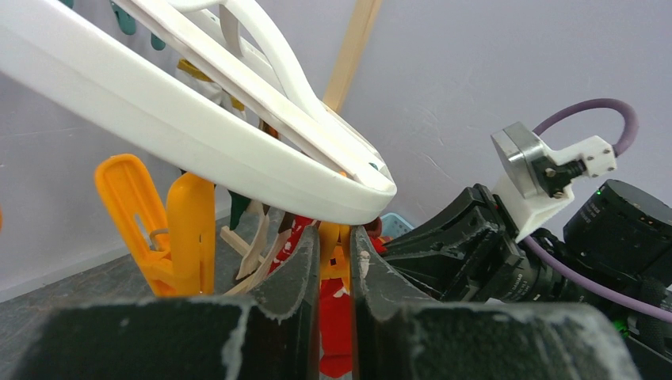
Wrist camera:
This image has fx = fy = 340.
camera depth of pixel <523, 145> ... 22.4 centimetres.
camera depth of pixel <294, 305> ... 7.0 centimetres.
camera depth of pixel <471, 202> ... 25.9 centimetres.
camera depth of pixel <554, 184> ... 21.5 centimetres.
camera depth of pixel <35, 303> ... 47.8 centimetres.
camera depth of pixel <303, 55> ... 69.2 centimetres.
